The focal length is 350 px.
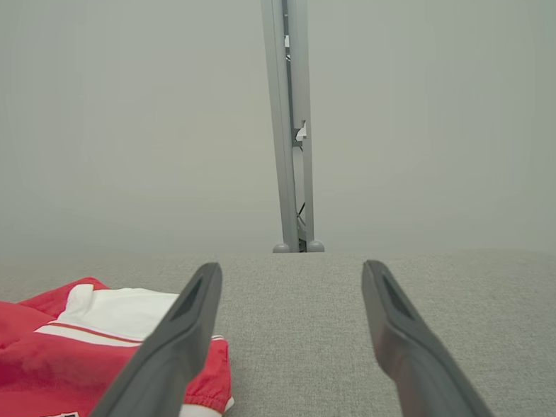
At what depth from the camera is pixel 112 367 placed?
8.90 inches

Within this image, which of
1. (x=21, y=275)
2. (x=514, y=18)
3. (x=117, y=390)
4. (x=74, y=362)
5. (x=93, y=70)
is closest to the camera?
(x=117, y=390)

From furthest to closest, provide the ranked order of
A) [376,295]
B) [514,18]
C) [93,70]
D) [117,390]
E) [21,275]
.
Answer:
[93,70] → [514,18] → [21,275] → [376,295] → [117,390]

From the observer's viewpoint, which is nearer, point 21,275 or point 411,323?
point 411,323

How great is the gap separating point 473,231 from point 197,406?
2.283ft

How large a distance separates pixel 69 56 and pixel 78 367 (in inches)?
25.61

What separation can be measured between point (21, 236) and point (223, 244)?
47.0 cm

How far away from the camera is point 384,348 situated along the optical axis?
8.2 cm

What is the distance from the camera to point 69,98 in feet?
2.33

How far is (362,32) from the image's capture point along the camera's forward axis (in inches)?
25.24

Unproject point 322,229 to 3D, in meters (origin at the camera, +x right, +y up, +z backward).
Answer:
(0.100, -0.047, -0.775)

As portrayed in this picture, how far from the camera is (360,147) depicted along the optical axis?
70.4 cm

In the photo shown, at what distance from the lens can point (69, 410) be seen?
0.25 meters

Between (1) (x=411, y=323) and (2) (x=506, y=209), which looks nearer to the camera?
(1) (x=411, y=323)

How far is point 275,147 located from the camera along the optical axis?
2.370 ft

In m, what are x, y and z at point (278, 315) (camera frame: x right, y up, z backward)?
(0.000, -0.109, -0.346)

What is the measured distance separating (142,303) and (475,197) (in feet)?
2.16

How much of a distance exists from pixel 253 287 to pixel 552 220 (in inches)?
26.01

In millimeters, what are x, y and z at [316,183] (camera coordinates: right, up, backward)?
(82, 54, -742)

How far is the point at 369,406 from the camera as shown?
9.47 inches

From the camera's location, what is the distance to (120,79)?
0.70m

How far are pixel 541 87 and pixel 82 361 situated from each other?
788 millimetres
